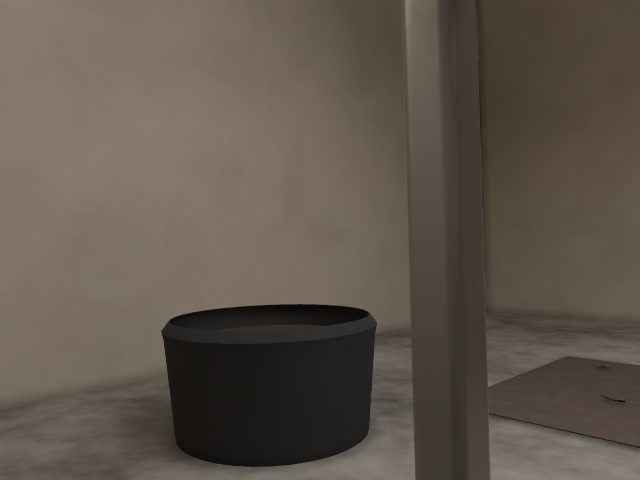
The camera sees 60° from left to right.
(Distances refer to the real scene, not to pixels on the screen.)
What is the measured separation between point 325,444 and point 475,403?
720mm

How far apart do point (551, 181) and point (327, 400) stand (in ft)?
7.640

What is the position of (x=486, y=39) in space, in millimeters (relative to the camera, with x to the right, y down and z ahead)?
(974, -1172, 3218)

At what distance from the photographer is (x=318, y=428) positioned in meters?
1.075

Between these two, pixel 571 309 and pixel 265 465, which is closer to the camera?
pixel 265 465

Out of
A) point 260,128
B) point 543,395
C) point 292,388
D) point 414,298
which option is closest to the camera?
point 414,298

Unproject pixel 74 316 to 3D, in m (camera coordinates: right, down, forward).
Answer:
(-0.722, 0.225, 1.619)

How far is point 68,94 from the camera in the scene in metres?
1.623

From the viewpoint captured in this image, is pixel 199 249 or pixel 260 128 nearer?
pixel 199 249

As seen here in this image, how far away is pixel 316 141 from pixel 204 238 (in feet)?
2.248

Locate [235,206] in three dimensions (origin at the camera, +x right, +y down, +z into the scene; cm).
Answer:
(-31.1, -12.3, 202.4)

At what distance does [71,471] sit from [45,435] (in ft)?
0.860

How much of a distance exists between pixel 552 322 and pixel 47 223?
230.6cm

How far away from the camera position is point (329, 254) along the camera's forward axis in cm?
235.3

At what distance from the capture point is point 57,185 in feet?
5.233

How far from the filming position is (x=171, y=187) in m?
1.847

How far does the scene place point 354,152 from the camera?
247.8 cm

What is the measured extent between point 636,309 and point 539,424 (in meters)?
1.779

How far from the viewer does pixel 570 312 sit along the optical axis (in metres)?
2.894

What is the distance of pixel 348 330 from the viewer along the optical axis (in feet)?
3.635

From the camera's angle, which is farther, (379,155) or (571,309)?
(571,309)

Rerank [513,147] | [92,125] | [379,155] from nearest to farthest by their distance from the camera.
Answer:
1. [92,125]
2. [379,155]
3. [513,147]

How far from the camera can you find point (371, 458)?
107.9 centimetres
